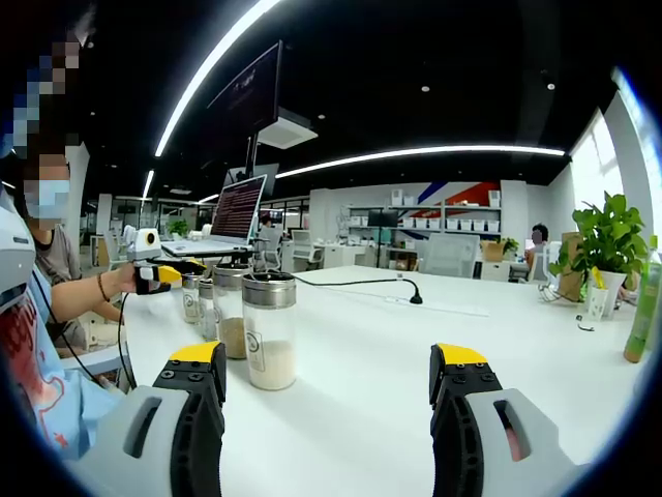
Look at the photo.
Point (219, 137) is how far from the camera? (in millimetres) No need to be exact.
Answer: 735 millimetres.
How much more remote from the camera is point (354, 187) than the small label at (254, 352)? (in millimetres) No need to be exact.
Answer: 5598 millimetres.
Tell me the distance from the viewpoint to the similar powder jar at (269, 331). (in millimetres) No need to be exact.
Answer: 186 millimetres.
Which of these is closer to the viewer: point (424, 150) or point (475, 382)?
Answer: Point (475, 382).
Find the distance between point (336, 302) and the camera. (in millimetres) No need to be exact.
Answer: 544 millimetres.
How far back from the lens is point (462, 235)? (in millimetres) No need to be exact.
Answer: 1345 millimetres.
Could you estimate how far point (167, 110) is from the camera? (in millimetres) No need to be exact.
Answer: 2031 millimetres.
Kindly provide the distance between the similar powder jar at (269, 331) and the small label at (254, 352). (in millimetres) No need to be exact.
Answer: 29 millimetres.
